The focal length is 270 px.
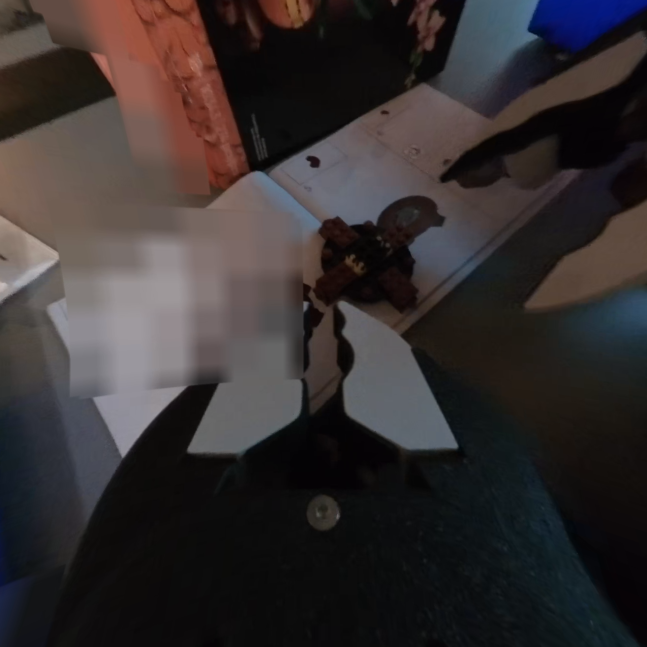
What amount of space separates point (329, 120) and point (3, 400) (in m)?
0.316

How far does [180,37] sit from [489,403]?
0.268 m

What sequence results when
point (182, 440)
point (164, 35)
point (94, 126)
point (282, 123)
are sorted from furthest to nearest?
1. point (94, 126)
2. point (282, 123)
3. point (164, 35)
4. point (182, 440)

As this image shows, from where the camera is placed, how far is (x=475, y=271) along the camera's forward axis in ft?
0.645

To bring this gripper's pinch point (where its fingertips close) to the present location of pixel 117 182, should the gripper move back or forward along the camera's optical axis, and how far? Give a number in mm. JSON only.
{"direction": "forward", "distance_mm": 93}

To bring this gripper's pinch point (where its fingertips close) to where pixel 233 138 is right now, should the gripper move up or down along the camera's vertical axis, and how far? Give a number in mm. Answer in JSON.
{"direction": "up", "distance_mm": 129}

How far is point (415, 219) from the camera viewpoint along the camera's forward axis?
0.215 m

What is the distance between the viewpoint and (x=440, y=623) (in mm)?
38

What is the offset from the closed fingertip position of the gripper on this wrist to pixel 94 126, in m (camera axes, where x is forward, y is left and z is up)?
(0.120, 0.223, 0.183)

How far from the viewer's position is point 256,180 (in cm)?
22.1

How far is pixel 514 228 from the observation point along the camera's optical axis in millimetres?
210

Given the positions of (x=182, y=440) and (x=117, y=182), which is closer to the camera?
(x=182, y=440)

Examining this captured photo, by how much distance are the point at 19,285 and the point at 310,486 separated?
9.65 inches

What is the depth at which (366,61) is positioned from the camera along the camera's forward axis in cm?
22.1

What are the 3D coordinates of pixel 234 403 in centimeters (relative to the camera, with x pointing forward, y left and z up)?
(7.6, 2.5, -2.3)

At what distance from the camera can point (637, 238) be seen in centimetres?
9.8

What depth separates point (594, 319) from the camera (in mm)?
181

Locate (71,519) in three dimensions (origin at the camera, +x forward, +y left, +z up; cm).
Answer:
(14.6, 13.6, -10.6)

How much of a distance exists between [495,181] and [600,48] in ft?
0.329

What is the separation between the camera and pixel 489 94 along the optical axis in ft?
0.882

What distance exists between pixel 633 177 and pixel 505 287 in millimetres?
157

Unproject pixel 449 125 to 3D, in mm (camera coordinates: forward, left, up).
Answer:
(254, -118, 185)

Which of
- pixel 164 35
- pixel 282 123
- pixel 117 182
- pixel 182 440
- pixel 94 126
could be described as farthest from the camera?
pixel 94 126

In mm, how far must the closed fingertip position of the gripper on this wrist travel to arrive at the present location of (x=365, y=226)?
85

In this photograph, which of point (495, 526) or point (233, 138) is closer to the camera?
point (495, 526)

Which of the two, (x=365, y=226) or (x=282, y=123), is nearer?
(x=365, y=226)
